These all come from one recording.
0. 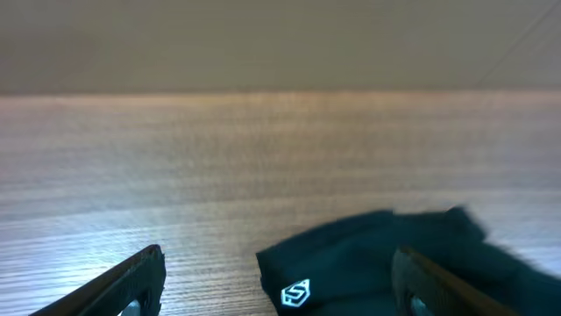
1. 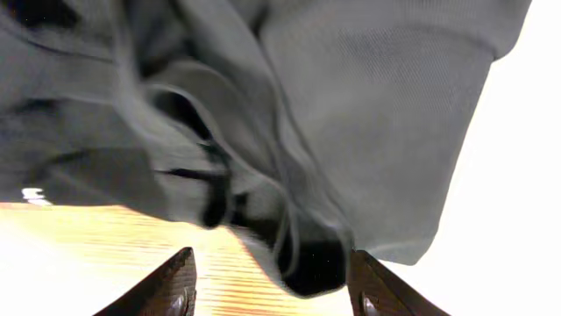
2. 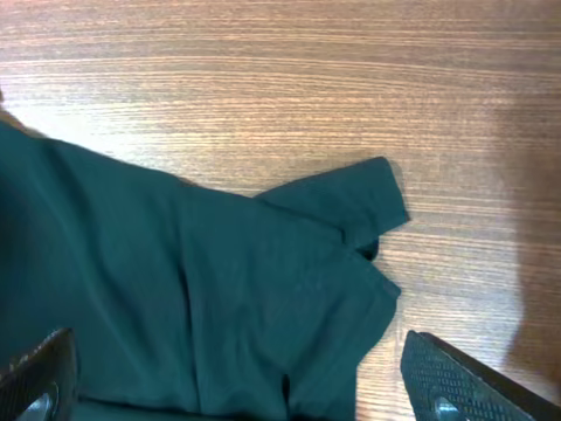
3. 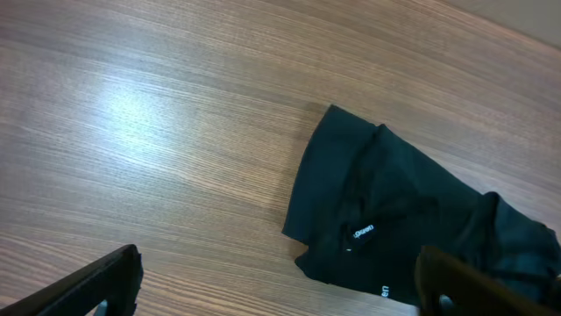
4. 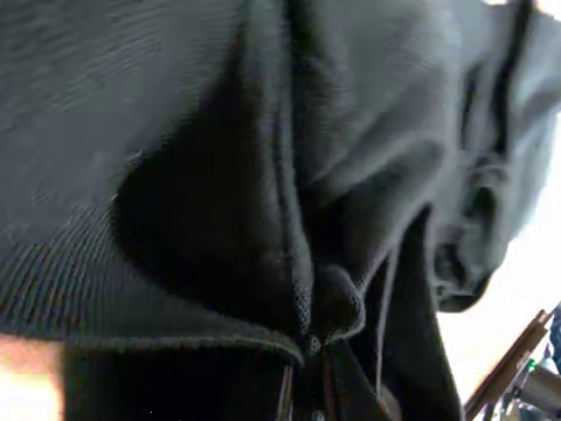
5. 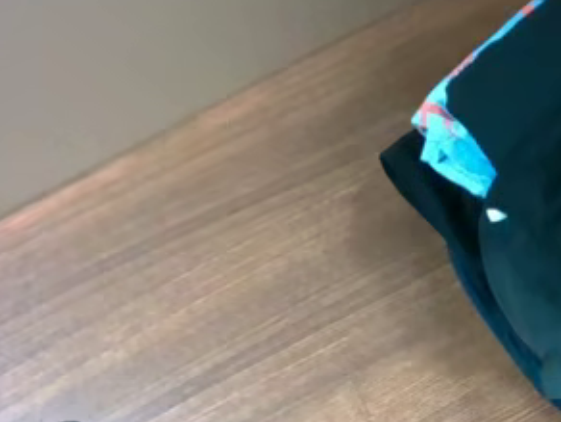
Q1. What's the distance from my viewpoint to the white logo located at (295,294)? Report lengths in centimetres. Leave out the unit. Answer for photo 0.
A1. 17.1

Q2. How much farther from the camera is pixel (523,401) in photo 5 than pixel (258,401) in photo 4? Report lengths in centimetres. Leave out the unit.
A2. 33.5

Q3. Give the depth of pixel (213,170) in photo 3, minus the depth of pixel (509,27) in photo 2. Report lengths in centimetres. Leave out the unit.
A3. 9.7

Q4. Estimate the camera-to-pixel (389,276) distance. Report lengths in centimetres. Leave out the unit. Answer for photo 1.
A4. 7.1

